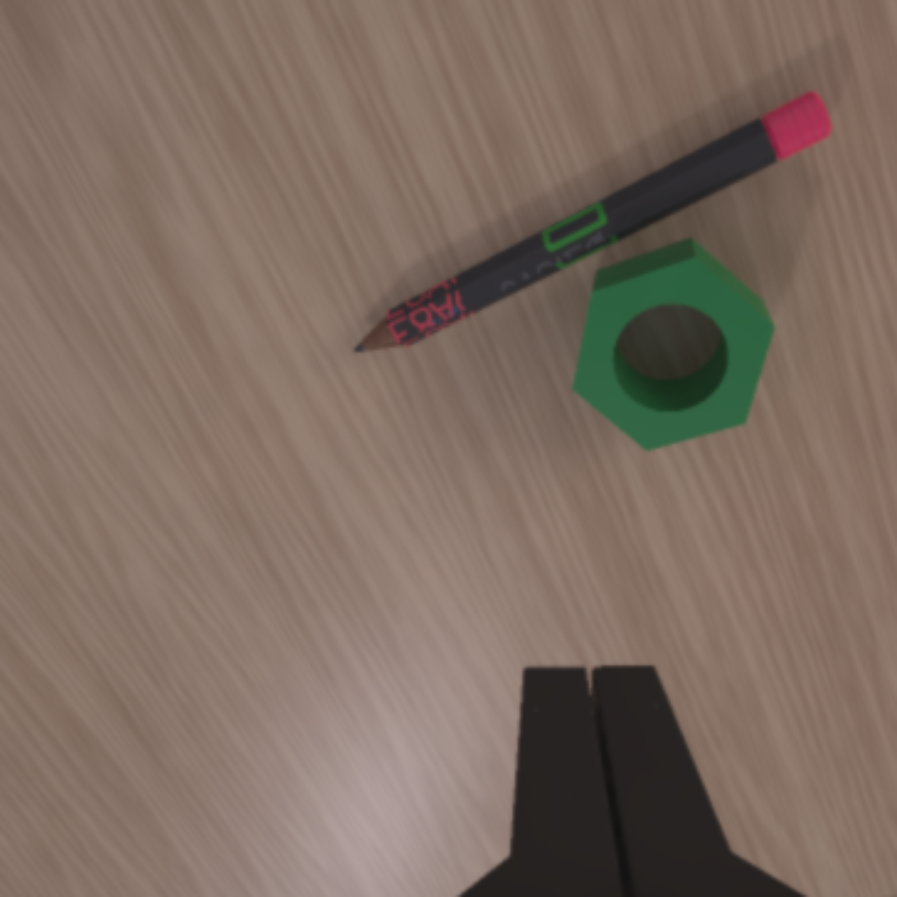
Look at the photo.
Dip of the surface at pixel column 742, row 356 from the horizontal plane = 1°
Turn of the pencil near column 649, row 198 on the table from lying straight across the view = 30°
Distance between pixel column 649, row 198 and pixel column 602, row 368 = 1.5 inches
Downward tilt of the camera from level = 63°
